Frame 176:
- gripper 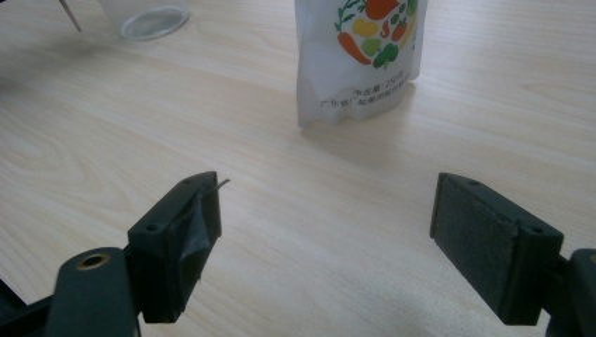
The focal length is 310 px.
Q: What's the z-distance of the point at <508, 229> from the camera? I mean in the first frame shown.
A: 7.0 cm
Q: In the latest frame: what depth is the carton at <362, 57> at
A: 16.0 cm
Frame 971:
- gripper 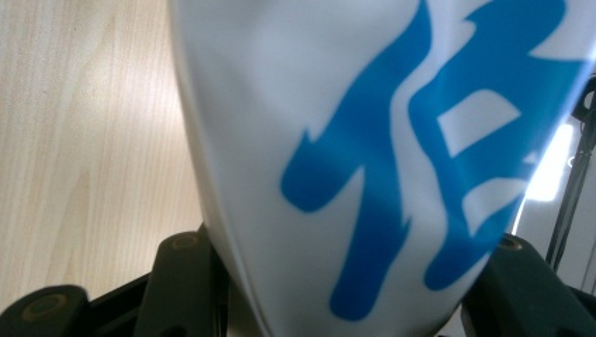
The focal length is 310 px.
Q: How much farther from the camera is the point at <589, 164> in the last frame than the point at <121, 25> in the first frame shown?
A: 85.7 cm
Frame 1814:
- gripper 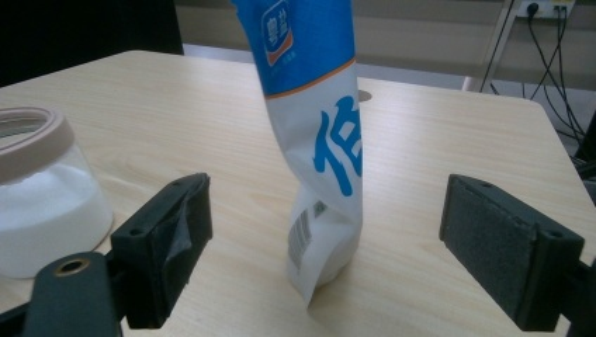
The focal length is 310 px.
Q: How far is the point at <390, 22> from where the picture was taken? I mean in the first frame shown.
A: 14.7 cm
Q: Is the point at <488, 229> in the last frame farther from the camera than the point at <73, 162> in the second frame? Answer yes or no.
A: no
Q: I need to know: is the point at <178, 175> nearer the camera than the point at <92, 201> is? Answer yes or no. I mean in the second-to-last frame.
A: no
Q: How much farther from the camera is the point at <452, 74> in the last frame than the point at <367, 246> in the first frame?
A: 116.2 cm
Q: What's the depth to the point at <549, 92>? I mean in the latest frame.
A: 115.6 cm
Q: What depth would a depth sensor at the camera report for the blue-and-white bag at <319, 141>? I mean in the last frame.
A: 12.9 cm
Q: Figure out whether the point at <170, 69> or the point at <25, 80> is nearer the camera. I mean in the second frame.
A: the point at <25, 80>
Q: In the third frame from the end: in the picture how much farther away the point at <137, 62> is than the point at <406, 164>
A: 10.9 cm
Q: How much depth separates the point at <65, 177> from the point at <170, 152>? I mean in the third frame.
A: 12.9 cm
